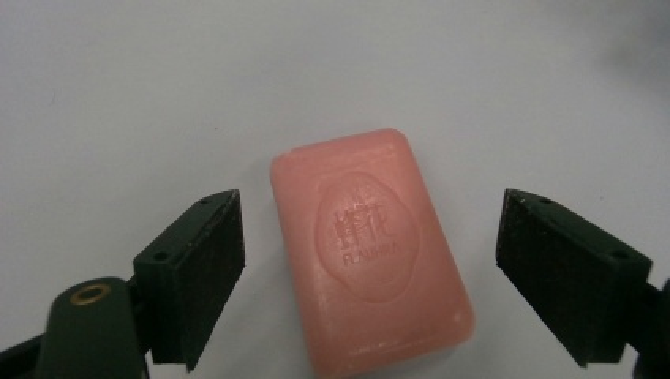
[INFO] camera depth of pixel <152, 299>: 6.4 centimetres
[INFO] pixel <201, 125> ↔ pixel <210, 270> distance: 9.8 centimetres
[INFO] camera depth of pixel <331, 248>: 10.8 centimetres
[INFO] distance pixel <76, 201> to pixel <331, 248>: 11.3 centimetres
